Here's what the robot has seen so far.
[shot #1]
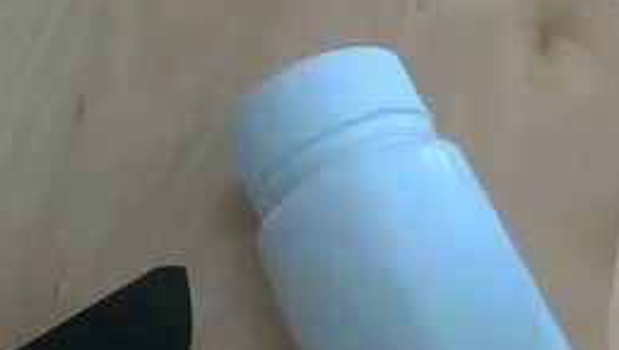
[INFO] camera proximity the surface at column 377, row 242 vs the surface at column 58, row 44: The surface at column 377, row 242
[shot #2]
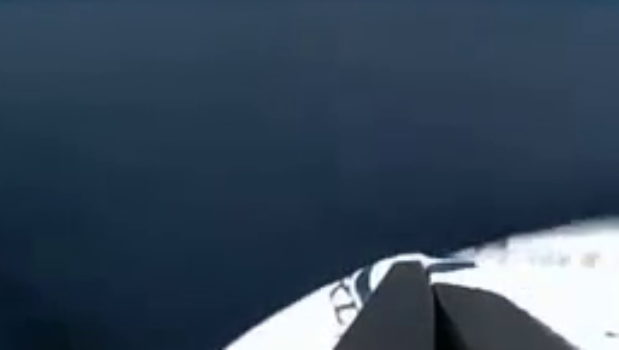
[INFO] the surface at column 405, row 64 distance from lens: 19.6 cm
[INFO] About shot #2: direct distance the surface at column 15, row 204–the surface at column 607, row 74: 21.0 cm
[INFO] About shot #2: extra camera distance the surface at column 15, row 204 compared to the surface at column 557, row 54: 10.6 cm
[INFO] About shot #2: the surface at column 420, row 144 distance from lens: 21.8 cm
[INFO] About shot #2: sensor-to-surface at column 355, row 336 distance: 8.2 cm
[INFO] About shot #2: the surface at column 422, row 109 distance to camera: 20.8 cm
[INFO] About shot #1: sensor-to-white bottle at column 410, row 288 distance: 11.3 cm
